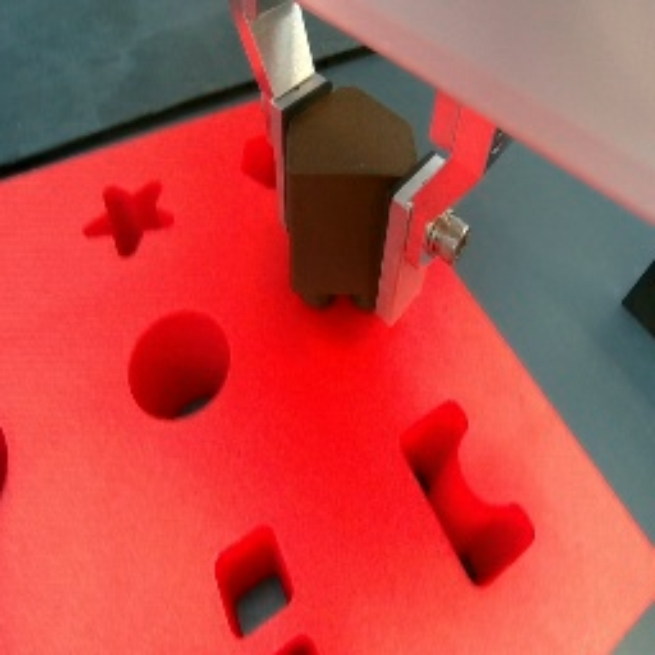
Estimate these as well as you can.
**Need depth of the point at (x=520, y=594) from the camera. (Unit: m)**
0.114

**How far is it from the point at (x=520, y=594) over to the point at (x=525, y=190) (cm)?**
22.5

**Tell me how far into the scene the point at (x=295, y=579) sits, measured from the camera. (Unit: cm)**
11.3

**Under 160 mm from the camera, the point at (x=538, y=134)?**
yes

